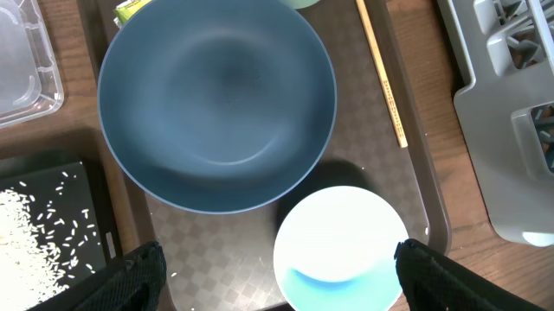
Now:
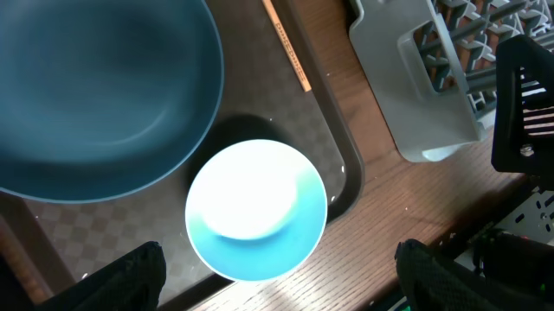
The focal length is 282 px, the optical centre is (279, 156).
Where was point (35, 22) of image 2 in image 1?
[190, 58]
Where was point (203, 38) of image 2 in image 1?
[321, 87]
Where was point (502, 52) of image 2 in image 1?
moved
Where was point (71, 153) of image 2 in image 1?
[189, 165]
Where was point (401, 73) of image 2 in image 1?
[509, 146]
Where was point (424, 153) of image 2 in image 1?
[525, 234]
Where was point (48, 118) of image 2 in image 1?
[180, 134]
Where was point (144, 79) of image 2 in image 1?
[260, 113]
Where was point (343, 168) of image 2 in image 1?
[427, 230]
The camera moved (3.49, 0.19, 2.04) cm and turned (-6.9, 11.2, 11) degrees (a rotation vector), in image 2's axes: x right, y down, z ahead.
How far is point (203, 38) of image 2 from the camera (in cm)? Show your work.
In image 1: (321, 87)
Lens distortion: small
Without the rotation = (321, 87) rotated by (6.9, -11.2, -11) degrees = (249, 49)
Shift in x = 249 - 203 = 46 px
Pixels from centre = 249 - 279 = -30 px
Depth = (focal length * move right - pixels from centre * move ahead) / shift = (282 * 3.49 - (-30) * 2.04) / 46 = (984.18 - (-61.2)) / 46 = 1045.38 / 46 = 22.7 cm
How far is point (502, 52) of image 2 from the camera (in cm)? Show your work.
In image 1: it moved, so can't triangulate
Depth ~ 15.4 cm
